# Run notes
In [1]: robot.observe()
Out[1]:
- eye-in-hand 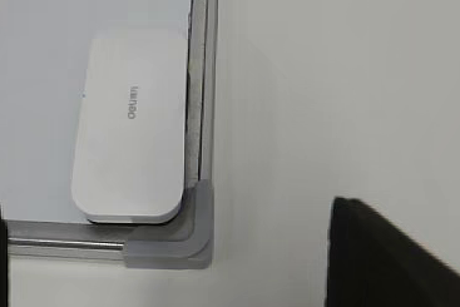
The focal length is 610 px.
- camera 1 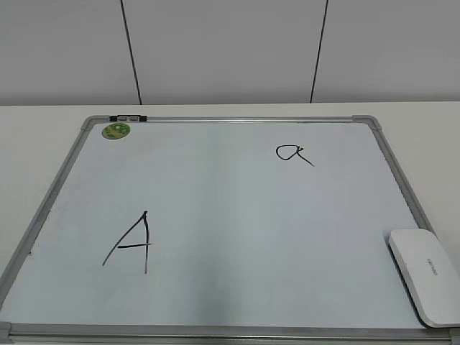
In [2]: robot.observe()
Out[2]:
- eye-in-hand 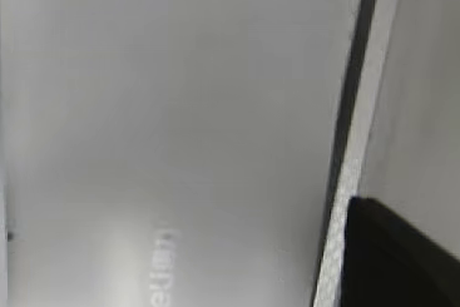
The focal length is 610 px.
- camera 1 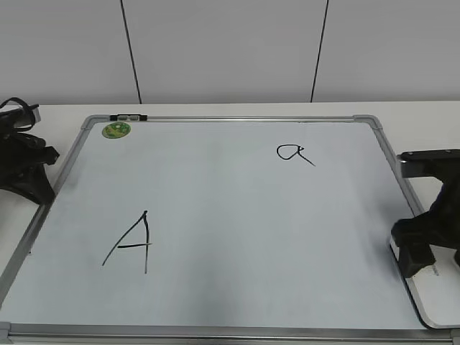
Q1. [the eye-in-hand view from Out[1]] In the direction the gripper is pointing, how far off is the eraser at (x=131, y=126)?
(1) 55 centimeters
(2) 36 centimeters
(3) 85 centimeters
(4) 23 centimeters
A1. 4

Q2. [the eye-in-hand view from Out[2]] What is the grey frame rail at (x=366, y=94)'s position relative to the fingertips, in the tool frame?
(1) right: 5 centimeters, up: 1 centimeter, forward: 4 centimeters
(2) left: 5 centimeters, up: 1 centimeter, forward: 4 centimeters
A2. 1

